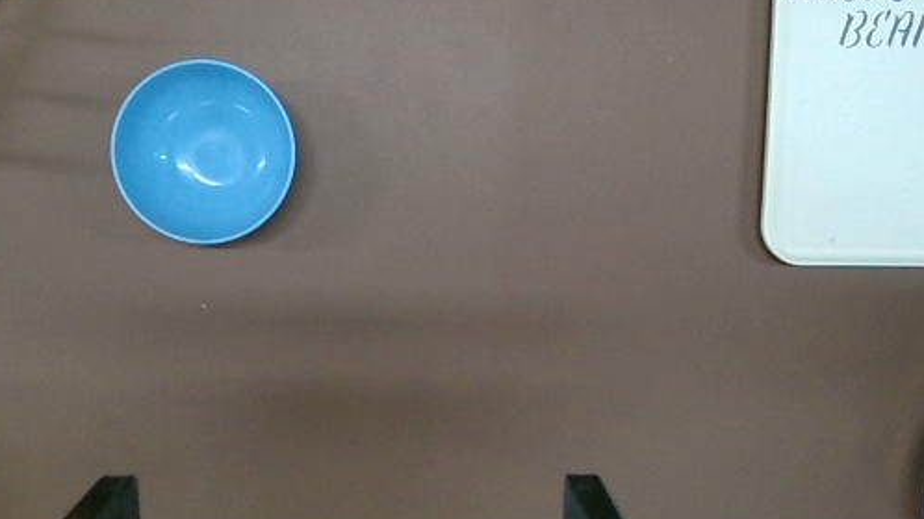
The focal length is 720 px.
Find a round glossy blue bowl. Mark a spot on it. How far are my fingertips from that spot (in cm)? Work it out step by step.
Where the fingertips would meet: at (354, 491), depth ≈ 16.4 cm
Round glossy blue bowl: at (201, 147), depth ≈ 56.1 cm
Forward = object depth − fingertip depth = 56.1 − 16.4 = 39.7 cm
Right of the fingertips ≈ -14.4 cm
Down from the fingertips ≈ -11.9 cm
Total distance = √(forward² + right² + down²) = √(39.7² + (-14.4)² + (-11.9)²) = 43.9 cm
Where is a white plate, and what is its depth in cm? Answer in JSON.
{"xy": [878, 54], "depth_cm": 58.1}
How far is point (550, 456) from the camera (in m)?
0.601
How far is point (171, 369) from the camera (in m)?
0.588
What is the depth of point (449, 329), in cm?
59.1
